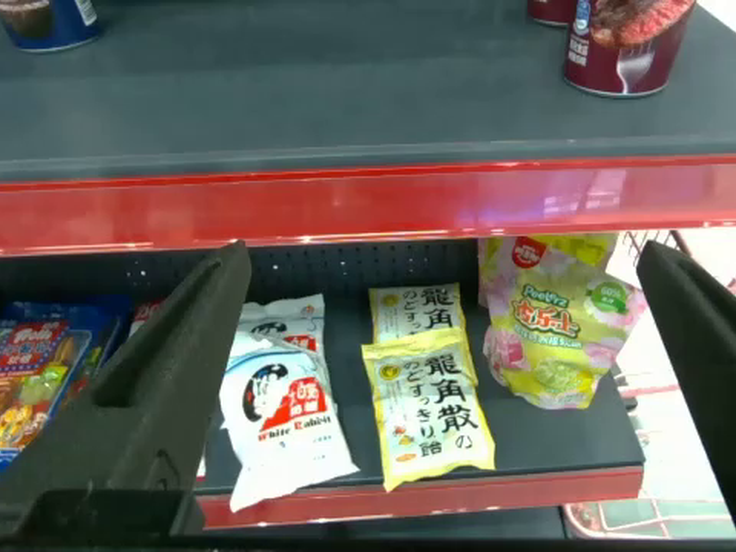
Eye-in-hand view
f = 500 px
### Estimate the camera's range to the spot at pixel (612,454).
55.0 cm

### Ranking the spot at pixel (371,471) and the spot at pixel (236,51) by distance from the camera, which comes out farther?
The spot at pixel (371,471)

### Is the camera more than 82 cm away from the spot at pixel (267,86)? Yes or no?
No

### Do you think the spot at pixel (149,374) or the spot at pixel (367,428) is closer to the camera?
The spot at pixel (149,374)

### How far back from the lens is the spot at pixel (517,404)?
60.2 cm

